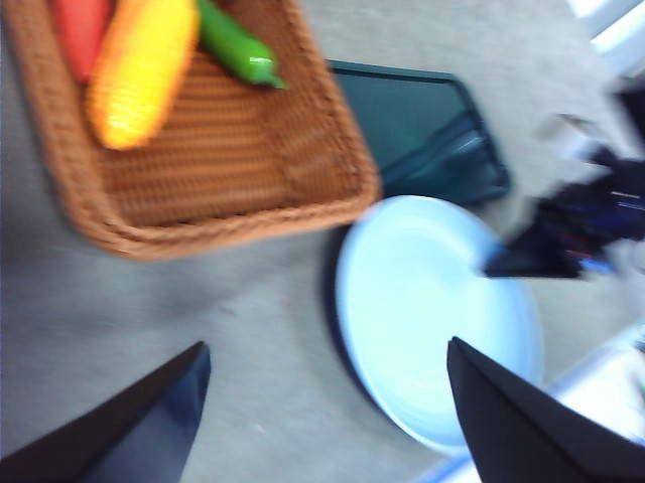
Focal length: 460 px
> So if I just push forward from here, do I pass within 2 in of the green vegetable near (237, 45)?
No.
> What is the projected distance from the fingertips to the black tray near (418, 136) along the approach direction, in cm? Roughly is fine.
The along-axis distance from the fingertips to the black tray near (418, 136) works out to 39 cm.
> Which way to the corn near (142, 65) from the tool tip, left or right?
In the photo, the corn near (142, 65) is found to the left of the gripper.
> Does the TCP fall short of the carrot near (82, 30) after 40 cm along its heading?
No.
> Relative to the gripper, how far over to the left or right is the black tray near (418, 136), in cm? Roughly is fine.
With respect to the gripper tips, the lateral displacement of the black tray near (418, 136) is 9 cm to the right.
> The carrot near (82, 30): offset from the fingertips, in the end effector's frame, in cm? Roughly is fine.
The fingertips will meet the carrot near (82, 30) after a gripper-frame move of 15 cm to the left, 9 cm up and 20 cm forward.
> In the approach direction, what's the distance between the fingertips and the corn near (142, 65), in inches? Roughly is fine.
For the fingertips to be even with the corn near (142, 65), the arm must advance 7 in.
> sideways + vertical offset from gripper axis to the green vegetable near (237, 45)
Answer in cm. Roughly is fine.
To line the gripper up with the green vegetable near (237, 45) in its own frame, it should move 7 cm to the left and 9 cm up.
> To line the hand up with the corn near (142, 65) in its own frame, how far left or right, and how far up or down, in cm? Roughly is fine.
The sideways and vertical offset from the gripper's axis to the corn near (142, 65) is 11 cm to the left and 7 cm up.
